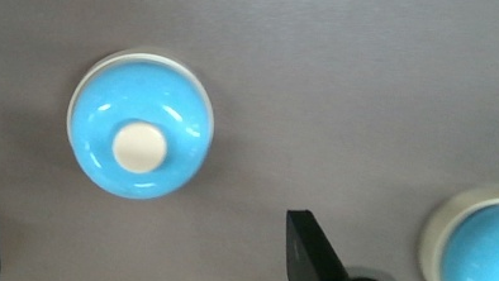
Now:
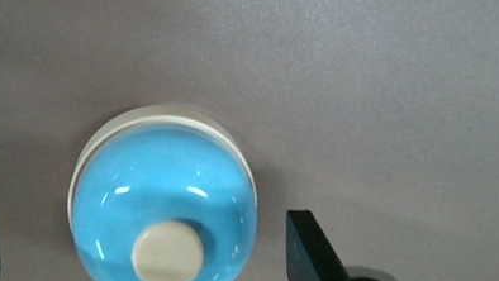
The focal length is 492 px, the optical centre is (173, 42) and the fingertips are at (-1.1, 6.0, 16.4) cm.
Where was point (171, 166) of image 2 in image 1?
[142, 88]
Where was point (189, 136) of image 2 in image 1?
[157, 67]
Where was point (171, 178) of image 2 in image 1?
[142, 96]
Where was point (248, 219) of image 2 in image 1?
[203, 127]
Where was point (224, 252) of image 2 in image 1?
[184, 148]
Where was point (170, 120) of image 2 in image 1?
[142, 57]
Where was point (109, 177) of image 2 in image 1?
[95, 100]
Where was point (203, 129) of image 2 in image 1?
[169, 63]
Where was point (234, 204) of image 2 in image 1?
[191, 116]
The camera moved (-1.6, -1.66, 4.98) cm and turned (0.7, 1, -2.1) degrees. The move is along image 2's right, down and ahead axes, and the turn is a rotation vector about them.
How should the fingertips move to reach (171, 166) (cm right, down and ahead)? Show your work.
Match in image 1: (142, 88)
Lens distortion: small
Without the rotation = (142, 88) rotated by (-0.7, -1, 2.1) degrees = (132, 93)
Shift in y = 93 - 166 = -73 px
Pixels from centre = 93 - 42 = 51 px
Depth = (focal length × move down - pixels from centre × move ahead) / shift = (492 × (-1.66) - 51 × 4.98) / (-73) = (-816.72 - 253.98) / (-73) = -1070.7 / (-73) = 14.7 cm
Right of the camera = (x - centre x) × depth / focal length = (171 - 173) × 14.7 / 492 = -0.1 cm
Down from the camera = (y - centre y) × depth / focal length = (166 - 42) × 14.7 / 492 = 3.7 cm
From the fingertips = (right, down, depth) - fingertips = (-0.1, 3.7, 14.7) - (-1.1, 6.0, 16.4) = (1.0, -2.3, -1.7) cm
Between the fingers? no
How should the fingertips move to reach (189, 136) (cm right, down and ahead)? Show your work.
Match in image 1: (157, 67)
Lens distortion: small
Without the rotation = (157, 67) rotated by (-0.7, -1, 2.1) degrees = (147, 72)
Shift in y = 72 - 136 = -64 px
Pixels from centre = 72 - 42 = 30 px
Depth = (focal length × move down - pixels from centre × move ahead) / shift = (492 × (-1.66) - 30 × 4.98) / (-64) = (-816.72 - 149.4) / (-64) = -966.12 / (-64) = 15.1 cm
Right of the camera = (x - centre x) × depth / focal length = (189 - 173) × 15.1 / 492 = 0.5 cm
Down from the camera = (y - centre y) × depth / focal length = (136 - 42) × 15.1 / 492 = 2.9 cm
From the fingertips = (right, down, depth) - fingertips = (0.5, 2.9, 15.1) - (-1.1, 6.0, 16.4) = (1.6, -3.1, -1.3) cm
Between the fingers? no
